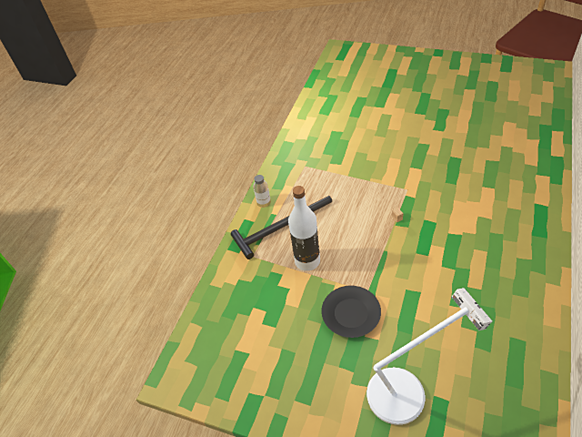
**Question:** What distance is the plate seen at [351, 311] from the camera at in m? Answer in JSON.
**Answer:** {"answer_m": 1.39}

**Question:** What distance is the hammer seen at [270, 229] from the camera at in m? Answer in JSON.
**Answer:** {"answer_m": 1.58}

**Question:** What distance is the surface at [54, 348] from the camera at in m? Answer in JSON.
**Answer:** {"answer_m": 2.12}

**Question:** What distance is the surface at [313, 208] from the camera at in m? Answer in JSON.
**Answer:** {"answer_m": 1.62}

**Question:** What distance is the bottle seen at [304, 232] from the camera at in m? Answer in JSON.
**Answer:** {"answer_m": 1.36}

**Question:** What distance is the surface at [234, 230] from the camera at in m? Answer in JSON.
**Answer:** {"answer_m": 1.58}

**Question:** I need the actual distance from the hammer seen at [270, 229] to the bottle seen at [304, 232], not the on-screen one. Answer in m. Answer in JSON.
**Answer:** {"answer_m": 0.24}

